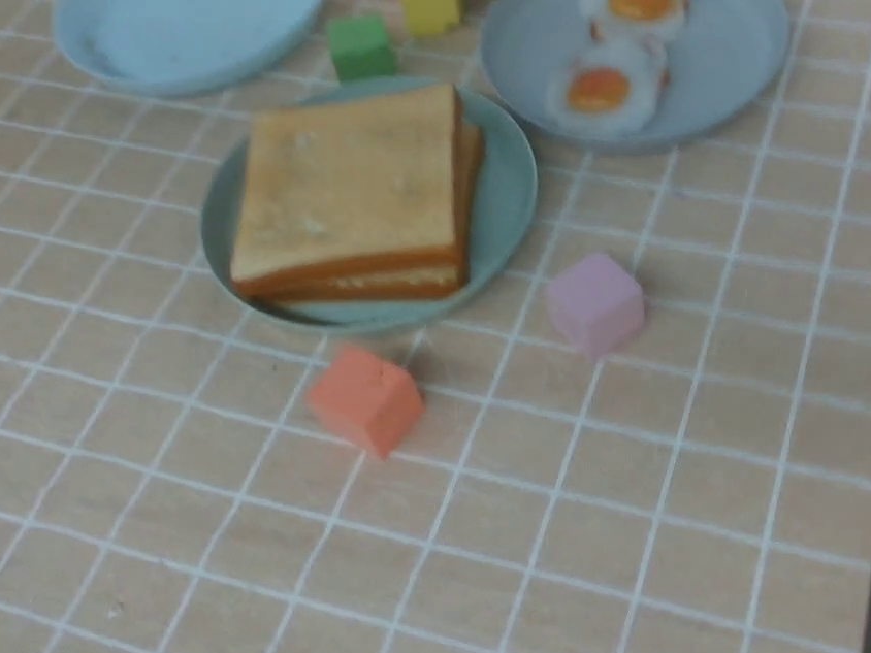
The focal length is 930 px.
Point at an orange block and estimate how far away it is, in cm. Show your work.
Position in the image: (364, 400)
Opposite edges: (326, 369), (408, 430)
Span in the image = √((408 - 326)² + (430 - 369)²) = 102 px
True span ≈ 4.8 cm
Distance from the camera = focal length · true span / span in the image = 930 · 4.8 / 102 = 43.8 cm
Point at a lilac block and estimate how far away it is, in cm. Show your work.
Position in the image: (594, 292)
Opposite edges: (571, 266), (622, 342)
Span in the image = √((622 - 571)² + (342 - 266)²) = 92 px
True span ≈ 4.5 cm
Distance from the camera = focal length · true span / span in the image = 930 · 4.5 / 92 = 45.5 cm
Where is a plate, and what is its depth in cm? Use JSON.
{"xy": [507, 176], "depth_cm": 53.0}
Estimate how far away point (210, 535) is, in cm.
43.9
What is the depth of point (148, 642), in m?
0.414
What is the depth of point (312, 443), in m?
0.460
